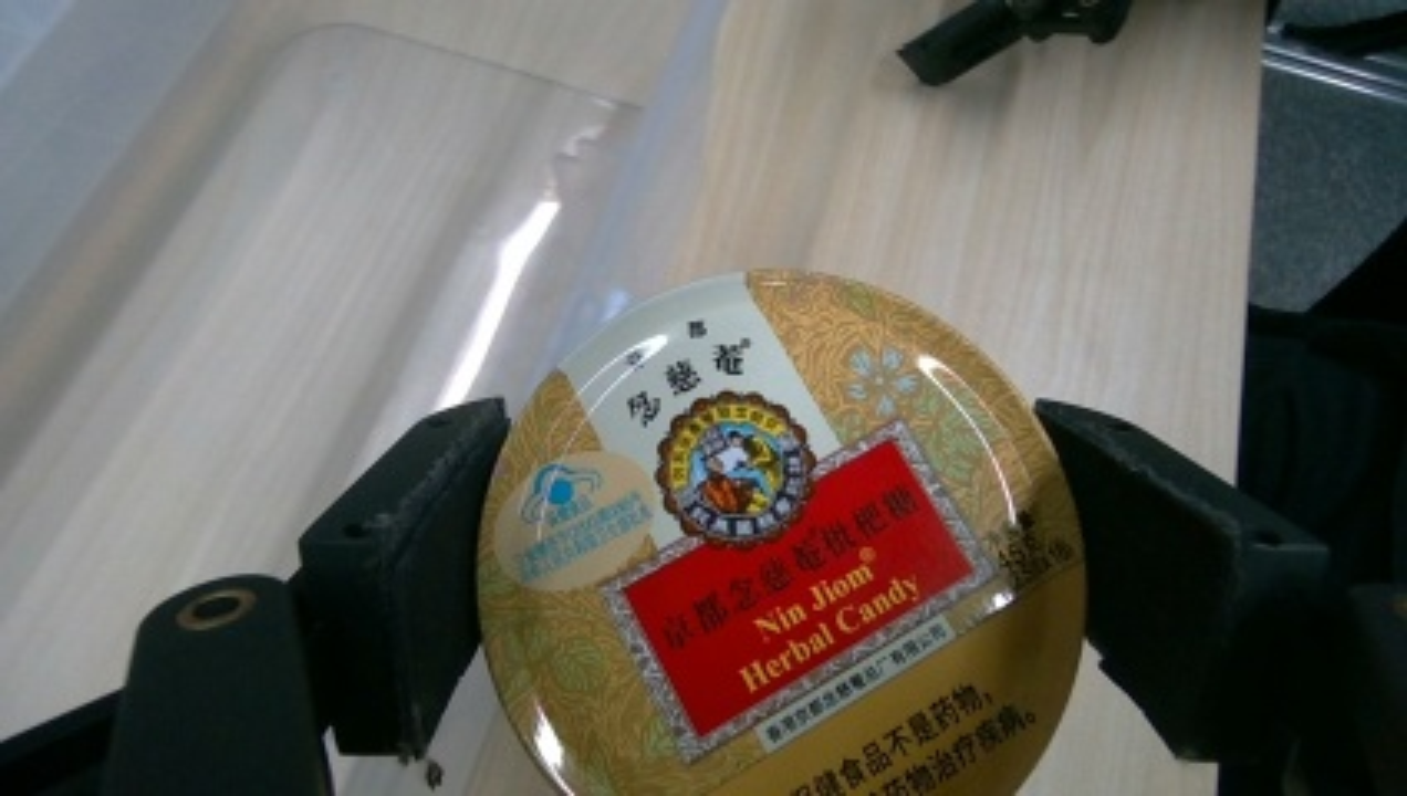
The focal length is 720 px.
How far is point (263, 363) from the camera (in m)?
0.242
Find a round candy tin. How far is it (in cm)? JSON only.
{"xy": [784, 555], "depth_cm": 7.7}
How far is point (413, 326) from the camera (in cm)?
24.8
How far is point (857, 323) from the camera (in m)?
0.082
